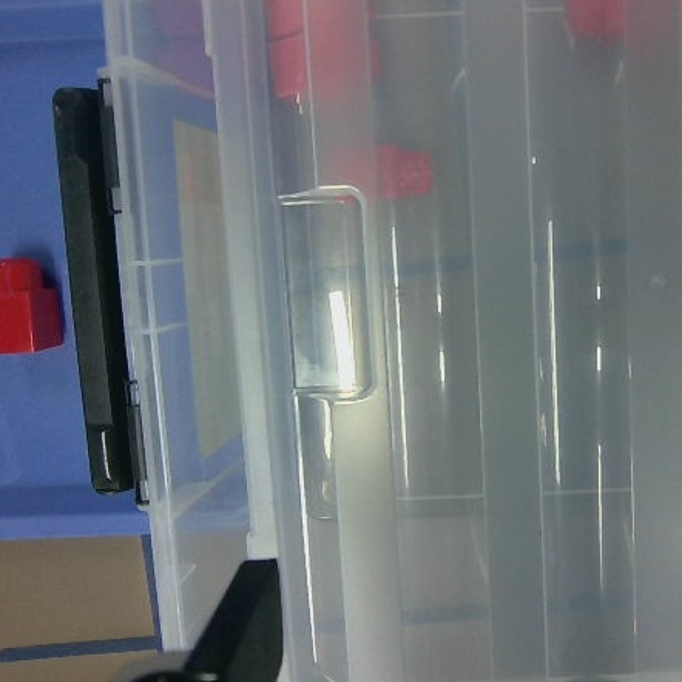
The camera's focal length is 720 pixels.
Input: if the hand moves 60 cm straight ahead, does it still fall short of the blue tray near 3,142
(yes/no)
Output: No.
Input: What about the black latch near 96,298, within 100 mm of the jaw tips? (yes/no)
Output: No.
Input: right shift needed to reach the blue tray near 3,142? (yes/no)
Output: No.
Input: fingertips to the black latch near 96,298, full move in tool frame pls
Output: 16.2 cm to the left; 4.7 cm up; 15.4 cm forward.
